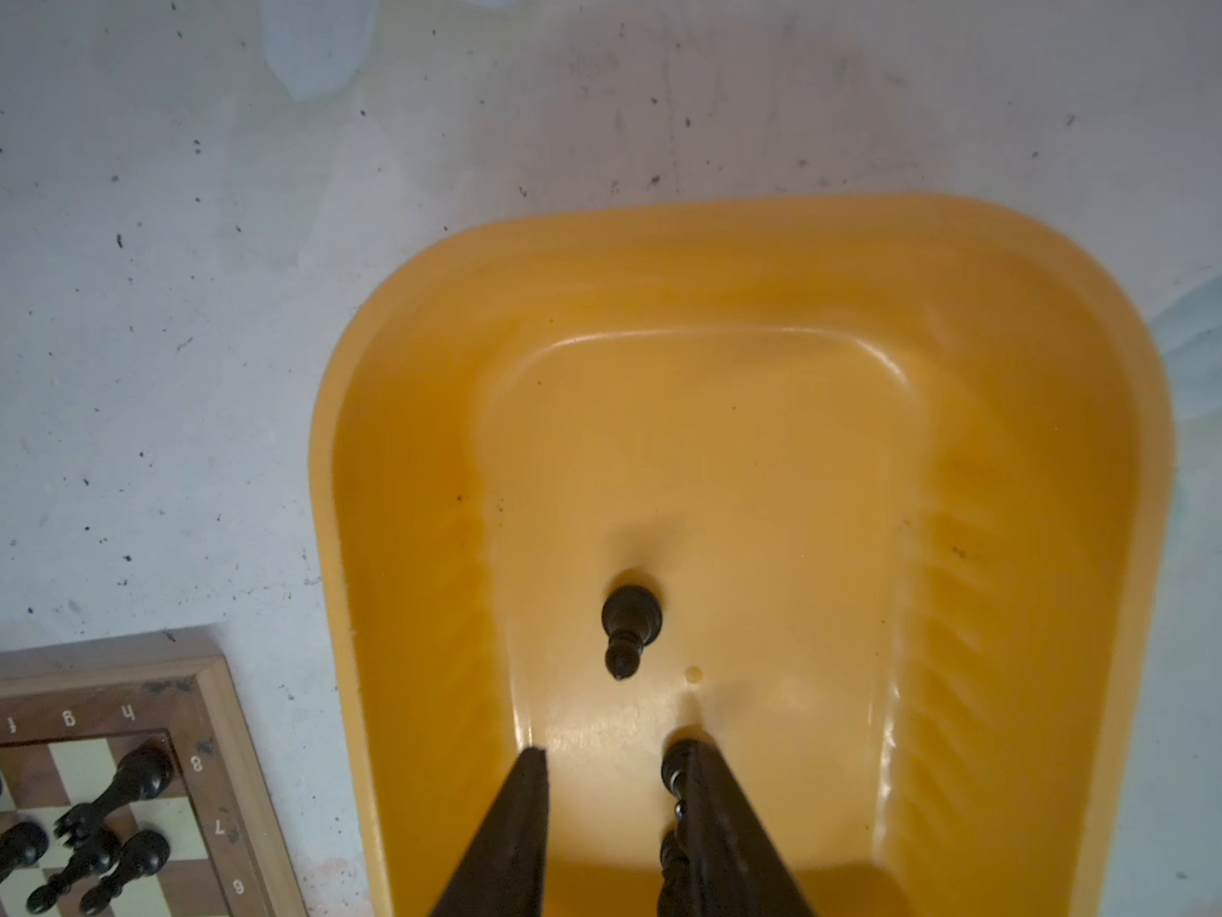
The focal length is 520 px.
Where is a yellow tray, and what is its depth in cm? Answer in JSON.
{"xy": [827, 415], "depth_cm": 15.6}
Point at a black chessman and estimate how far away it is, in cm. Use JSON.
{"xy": [146, 769], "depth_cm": 18.7}
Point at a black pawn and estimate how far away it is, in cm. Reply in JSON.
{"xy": [83, 866], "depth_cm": 19.4}
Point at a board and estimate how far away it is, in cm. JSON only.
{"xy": [52, 730], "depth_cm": 19.6}
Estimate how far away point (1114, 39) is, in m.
0.135
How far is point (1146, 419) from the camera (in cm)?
9.2
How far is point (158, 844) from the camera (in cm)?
19.8
